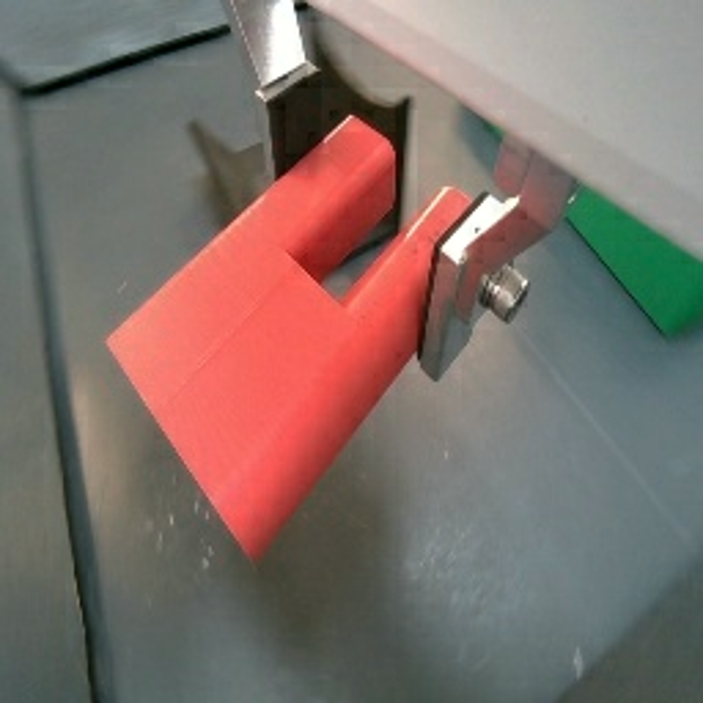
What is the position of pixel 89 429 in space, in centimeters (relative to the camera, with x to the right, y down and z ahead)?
(-13.8, 3.2, 23.1)

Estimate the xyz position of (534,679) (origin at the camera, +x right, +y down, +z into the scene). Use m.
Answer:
(0.078, 0.100, 0.173)

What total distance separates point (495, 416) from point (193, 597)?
0.164 m

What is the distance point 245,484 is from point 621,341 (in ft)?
0.789

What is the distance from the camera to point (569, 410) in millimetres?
230

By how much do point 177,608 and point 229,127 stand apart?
0.951ft

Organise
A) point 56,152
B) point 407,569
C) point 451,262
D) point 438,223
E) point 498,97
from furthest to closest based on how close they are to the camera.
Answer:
point 56,152 → point 407,569 → point 438,223 → point 451,262 → point 498,97

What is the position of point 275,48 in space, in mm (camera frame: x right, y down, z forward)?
(-22, -75, 140)

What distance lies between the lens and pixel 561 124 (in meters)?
0.065

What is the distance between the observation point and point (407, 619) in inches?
7.25

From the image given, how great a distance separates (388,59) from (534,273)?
0.239 metres

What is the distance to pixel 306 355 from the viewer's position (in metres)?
0.118

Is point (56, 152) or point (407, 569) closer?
point (407, 569)

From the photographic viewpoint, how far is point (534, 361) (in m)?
0.246

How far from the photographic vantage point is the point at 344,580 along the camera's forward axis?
0.192 meters

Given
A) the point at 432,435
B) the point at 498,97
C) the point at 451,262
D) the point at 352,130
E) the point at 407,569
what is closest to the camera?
the point at 498,97

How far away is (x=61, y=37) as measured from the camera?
0.397 m

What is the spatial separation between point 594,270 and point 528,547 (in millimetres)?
156

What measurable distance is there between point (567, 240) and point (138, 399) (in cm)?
28.4

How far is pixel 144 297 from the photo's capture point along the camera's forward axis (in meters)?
0.275

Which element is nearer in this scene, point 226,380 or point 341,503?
point 226,380

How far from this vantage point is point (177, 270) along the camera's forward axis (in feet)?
0.940

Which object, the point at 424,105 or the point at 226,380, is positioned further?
the point at 424,105
